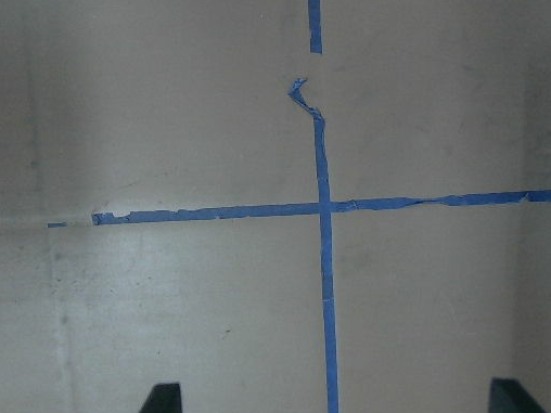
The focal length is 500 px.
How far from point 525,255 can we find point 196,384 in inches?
12.83

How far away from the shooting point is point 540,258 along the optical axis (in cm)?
44.3

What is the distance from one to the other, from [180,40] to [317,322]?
0.281 m

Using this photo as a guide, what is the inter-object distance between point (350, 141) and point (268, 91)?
3.35 inches

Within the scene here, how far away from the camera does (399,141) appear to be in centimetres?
44.0

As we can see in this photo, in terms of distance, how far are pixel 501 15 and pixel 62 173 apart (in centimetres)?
41.2

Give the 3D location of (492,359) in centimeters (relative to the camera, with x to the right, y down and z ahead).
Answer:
(20.2, 14.2, 45.5)

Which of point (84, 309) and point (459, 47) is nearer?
point (459, 47)

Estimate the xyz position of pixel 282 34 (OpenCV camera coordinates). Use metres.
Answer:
(0.006, -0.150, 0.437)

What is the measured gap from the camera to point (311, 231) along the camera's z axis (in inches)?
17.85

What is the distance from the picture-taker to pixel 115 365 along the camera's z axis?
479mm

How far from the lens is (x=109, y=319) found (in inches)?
18.68

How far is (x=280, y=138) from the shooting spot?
44.6 centimetres

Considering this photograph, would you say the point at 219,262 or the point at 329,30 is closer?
the point at 329,30

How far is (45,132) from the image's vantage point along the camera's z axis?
1.507 feet

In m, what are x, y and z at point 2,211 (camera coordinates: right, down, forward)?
(-0.249, 0.005, 0.470)

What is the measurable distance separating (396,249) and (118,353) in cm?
27.6

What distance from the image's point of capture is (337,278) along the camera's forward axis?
1.498ft

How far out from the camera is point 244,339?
1.536 feet

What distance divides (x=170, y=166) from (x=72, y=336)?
187 millimetres

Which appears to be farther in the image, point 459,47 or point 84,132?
point 84,132
